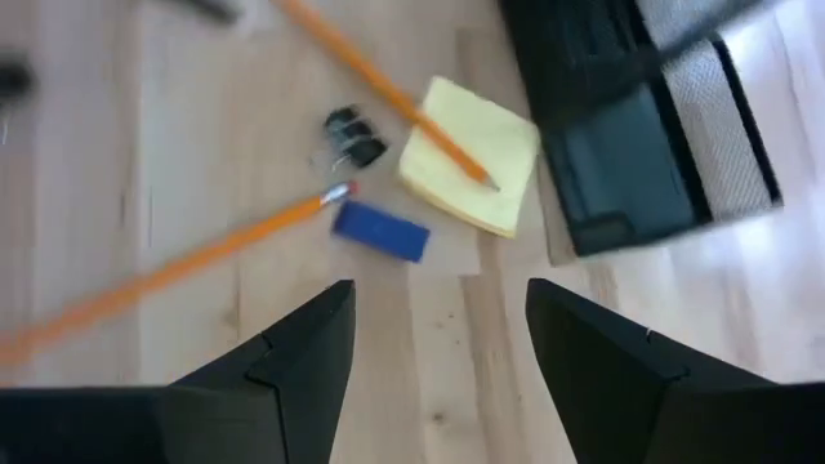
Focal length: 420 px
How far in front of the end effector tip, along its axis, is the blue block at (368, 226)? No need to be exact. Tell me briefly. About 11 centimetres, forward only.
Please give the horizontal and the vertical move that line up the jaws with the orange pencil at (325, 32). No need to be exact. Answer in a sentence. Slide 6 centimetres to the left and 8 centimetres up.
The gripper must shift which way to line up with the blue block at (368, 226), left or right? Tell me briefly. left
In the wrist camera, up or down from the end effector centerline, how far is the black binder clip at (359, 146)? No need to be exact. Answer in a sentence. I'd say 2 centimetres up.
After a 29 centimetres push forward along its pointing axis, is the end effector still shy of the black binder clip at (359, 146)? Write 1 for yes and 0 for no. 0
